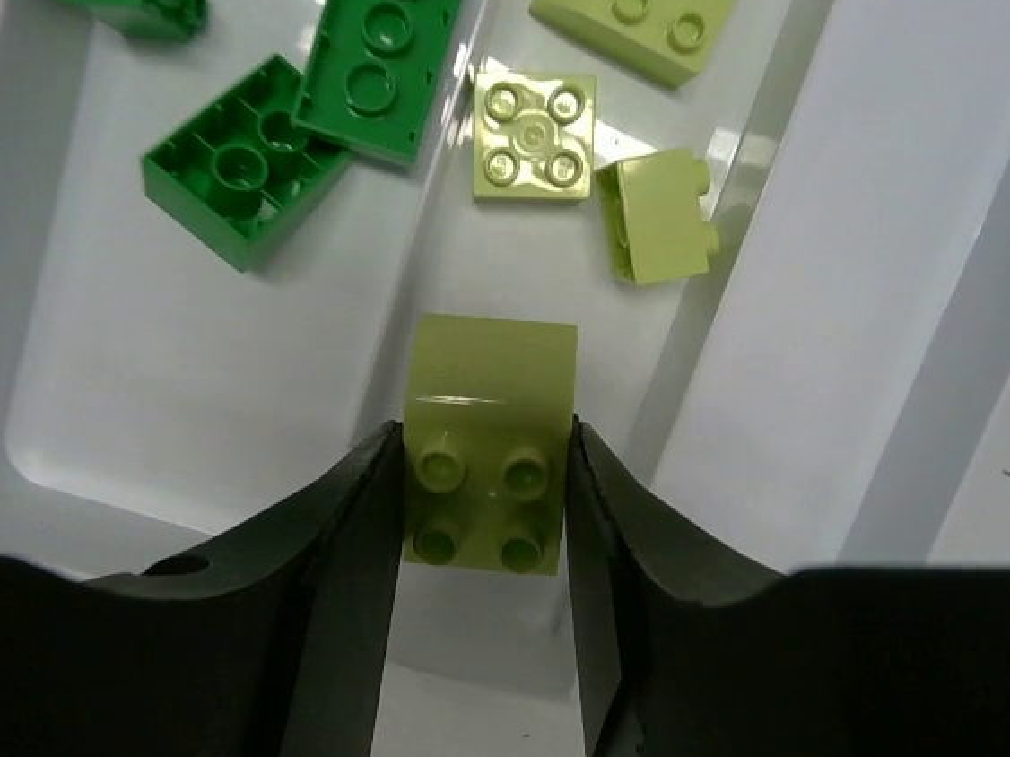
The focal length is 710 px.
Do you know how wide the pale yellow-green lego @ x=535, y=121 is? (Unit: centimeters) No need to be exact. I'd put it at 3 cm.
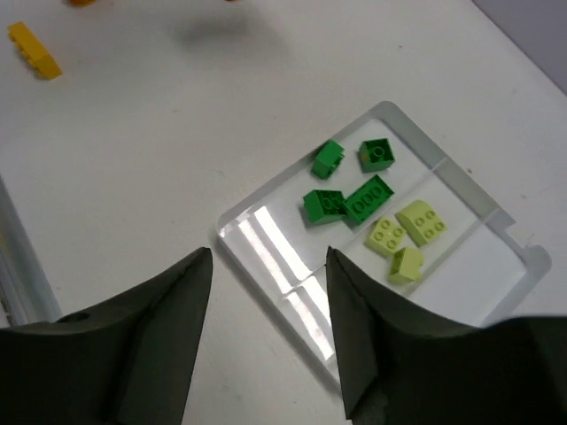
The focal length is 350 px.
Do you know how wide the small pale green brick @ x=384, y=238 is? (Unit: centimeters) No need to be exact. I'd put it at 3 cm.
